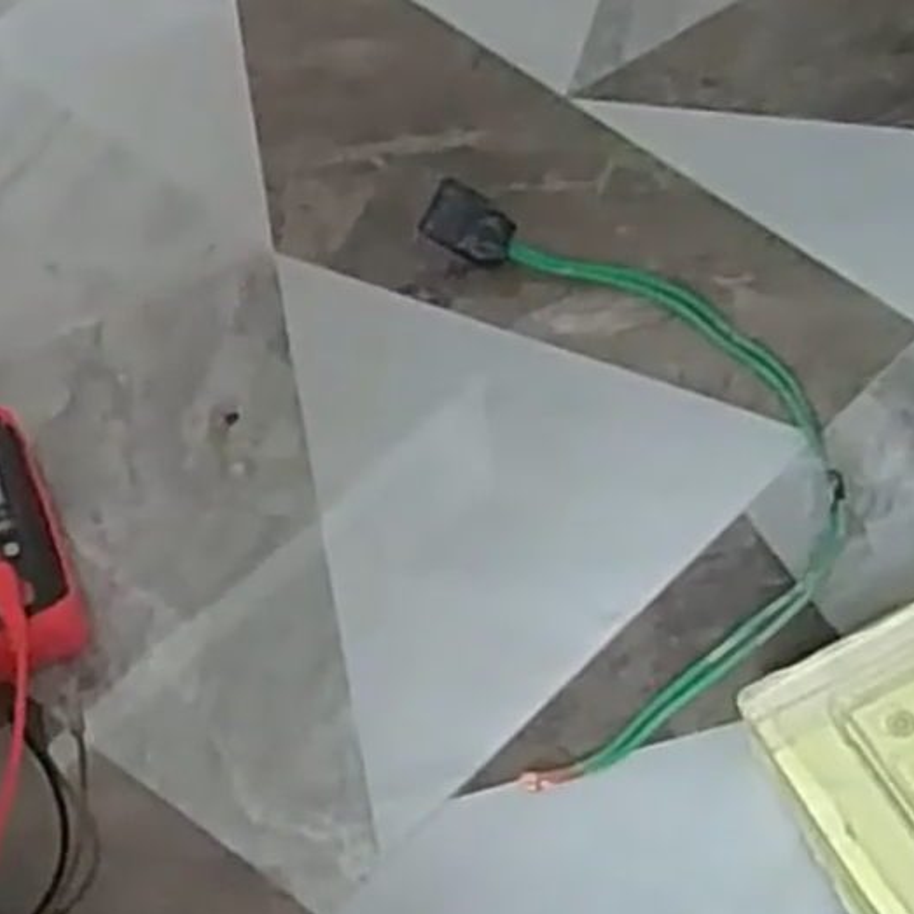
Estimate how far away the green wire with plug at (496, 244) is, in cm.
55.3
